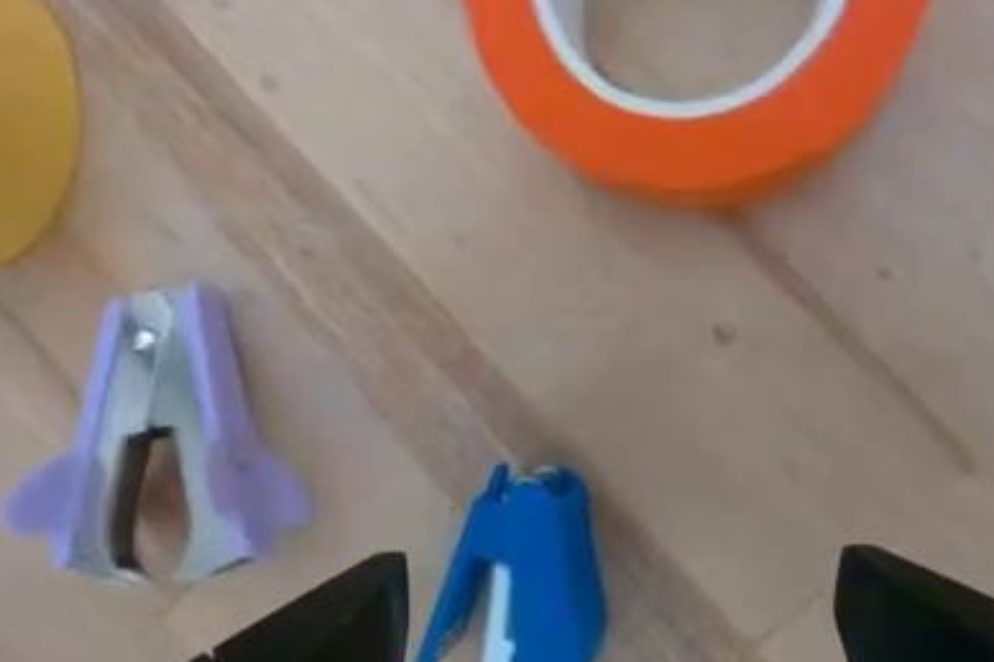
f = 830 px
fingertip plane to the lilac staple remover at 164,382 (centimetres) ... 4.8
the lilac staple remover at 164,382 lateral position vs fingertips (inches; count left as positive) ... 3.1
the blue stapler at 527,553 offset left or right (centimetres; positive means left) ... 1.2
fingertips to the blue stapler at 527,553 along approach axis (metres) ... 0.019
